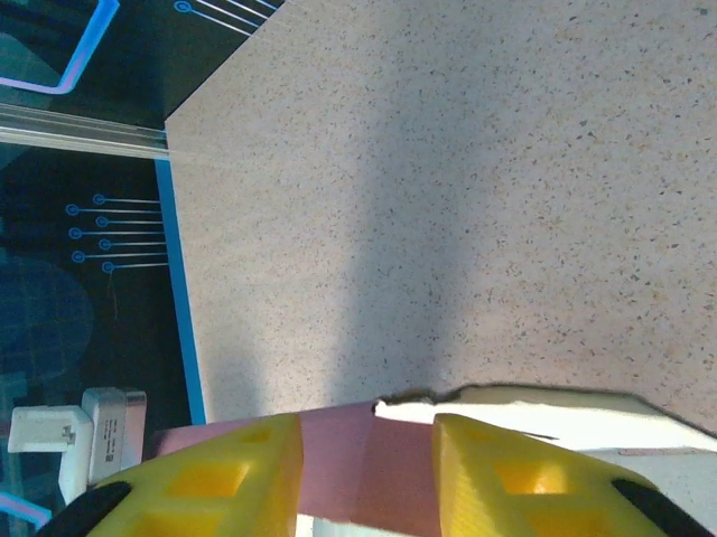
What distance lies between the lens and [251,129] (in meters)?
0.55

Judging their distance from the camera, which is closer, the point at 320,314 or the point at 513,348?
the point at 513,348

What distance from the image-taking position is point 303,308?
1.636ft

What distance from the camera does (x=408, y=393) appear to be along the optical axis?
15.83 inches

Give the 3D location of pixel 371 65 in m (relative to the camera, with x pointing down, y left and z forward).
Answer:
(-0.194, -0.010, 0.408)

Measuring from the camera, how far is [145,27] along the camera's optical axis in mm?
496

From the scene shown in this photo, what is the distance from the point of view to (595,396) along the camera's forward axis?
29.3cm

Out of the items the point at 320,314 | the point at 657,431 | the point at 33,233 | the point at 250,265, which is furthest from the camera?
the point at 33,233

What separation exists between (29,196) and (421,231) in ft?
1.94

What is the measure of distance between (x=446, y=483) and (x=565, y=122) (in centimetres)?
28.4

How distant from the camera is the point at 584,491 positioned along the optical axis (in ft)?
0.20

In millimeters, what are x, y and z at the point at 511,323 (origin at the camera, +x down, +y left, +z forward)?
(38, -114, 331)

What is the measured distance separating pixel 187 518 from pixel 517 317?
0.30 meters

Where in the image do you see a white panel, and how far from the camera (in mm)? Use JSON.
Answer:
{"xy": [583, 416], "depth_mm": 298}

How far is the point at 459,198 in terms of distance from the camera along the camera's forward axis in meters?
0.35

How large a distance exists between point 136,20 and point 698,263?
0.57 m

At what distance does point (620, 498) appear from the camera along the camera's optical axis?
5.9cm
